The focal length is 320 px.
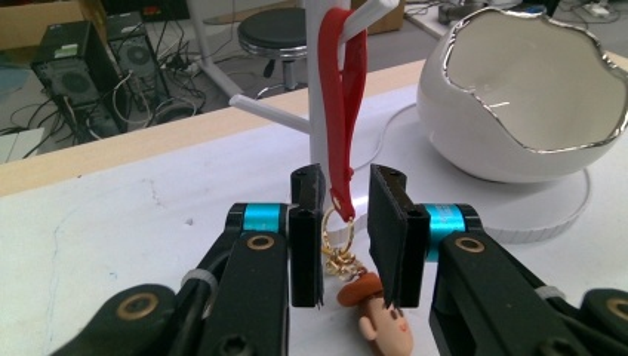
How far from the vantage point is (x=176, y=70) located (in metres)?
1.71

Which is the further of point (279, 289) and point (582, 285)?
point (582, 285)

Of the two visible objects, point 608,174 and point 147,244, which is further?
point 608,174

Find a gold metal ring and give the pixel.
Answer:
[336, 229]

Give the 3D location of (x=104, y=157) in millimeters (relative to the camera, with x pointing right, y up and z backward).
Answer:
(-205, 19, -312)

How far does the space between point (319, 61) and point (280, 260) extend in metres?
0.10

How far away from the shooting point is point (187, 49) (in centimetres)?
180.3

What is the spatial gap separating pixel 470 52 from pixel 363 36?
0.16 meters

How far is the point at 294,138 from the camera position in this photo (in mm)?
312

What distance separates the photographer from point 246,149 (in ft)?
0.99

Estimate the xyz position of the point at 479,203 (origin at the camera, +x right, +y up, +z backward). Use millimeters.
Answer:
(121, -19, -234)

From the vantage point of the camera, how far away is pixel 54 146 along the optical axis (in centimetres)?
121.2

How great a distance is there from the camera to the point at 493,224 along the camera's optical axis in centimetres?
22.2

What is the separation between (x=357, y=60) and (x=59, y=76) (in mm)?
1411

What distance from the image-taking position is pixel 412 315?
0.19 m

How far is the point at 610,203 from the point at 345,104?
0.815 feet

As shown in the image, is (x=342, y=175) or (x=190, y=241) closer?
(x=342, y=175)

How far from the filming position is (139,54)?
1.35 metres
